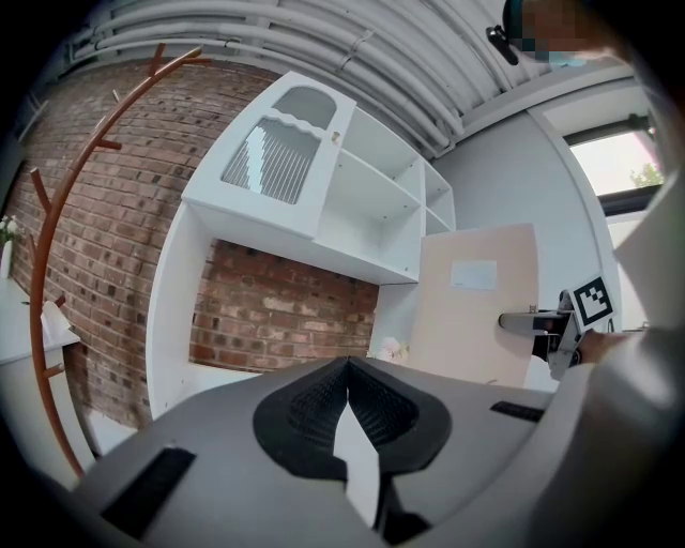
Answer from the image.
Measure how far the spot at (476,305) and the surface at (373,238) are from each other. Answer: 22.5 inches
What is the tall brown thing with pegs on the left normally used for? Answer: It is a stand normally used for hanging coats, hats and bags.
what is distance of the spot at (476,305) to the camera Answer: 9.7 inches
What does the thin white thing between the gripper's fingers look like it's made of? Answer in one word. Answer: Paper
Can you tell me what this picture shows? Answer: It is a fisheye view, tilted to one side, of a room with brick walls, a white cabinet, a wooden coat stand and a gripper in the foreground, with another gripper device bearing a black-and-white marker on the right.
